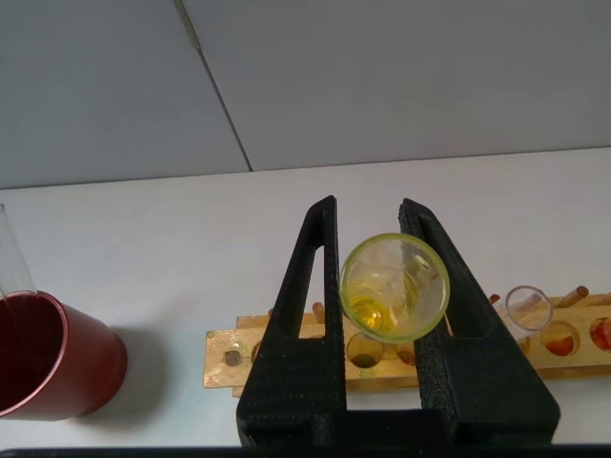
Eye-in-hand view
Query: Checking: how far is the dark red cup near 28,355 from my camera right now (centimetres)?
Result: 33.8 cm
Query: Measure the dark red cup near 28,355 to the spot at pixel 136,265, straight line. In centimetres, please.
Result: 11.0 cm
Query: Give me the direct distance from the spot at pixel 541,232 to the spot at pixel 543,98. In centimetres, please.
Result: 12.0 cm
Query: Can you measure the spot at pixel 154,154 to the spot at pixel 350,28 (centimetres)?
Result: 23.3 cm
Query: Camera distance of the spot at pixel 136,265 (centimetres)?
Result: 40.8 cm
Query: Is the spot at pixel 350,28 out past 60 cm from the camera?
Result: no
